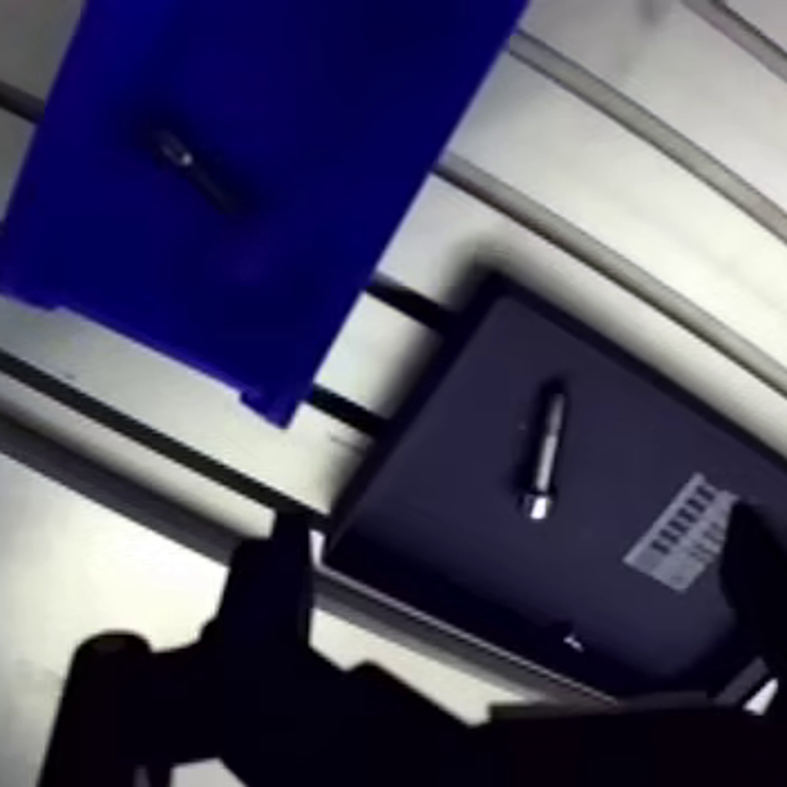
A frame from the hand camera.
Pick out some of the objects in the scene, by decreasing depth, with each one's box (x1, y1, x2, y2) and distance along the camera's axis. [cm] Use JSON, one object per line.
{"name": "metal bolt", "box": [521, 385, 568, 521], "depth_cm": 32.0}
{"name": "metal bolt", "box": [154, 130, 239, 215], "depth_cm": 27.5}

